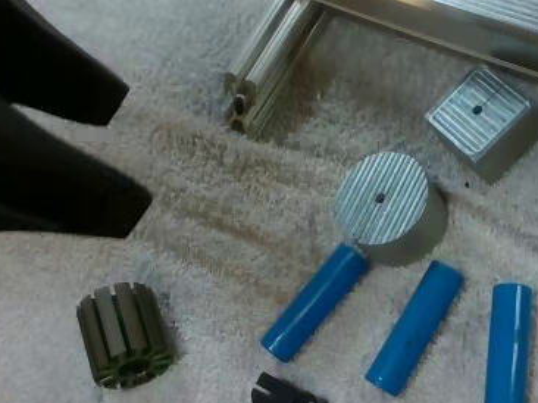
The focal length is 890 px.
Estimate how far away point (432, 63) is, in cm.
48.1
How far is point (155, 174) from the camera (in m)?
0.526
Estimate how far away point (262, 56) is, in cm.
50.0
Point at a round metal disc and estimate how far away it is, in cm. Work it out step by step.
Pixel: (390, 209)
Edge pixels: (359, 163), (419, 256)
Size in the image = √((419 − 359)² + (256 − 163)²) = 111 px
True size ≈ 5.5 cm
Distance = focal length × true size / size in the image = 890 × 5.5 / 111 = 44.1 cm
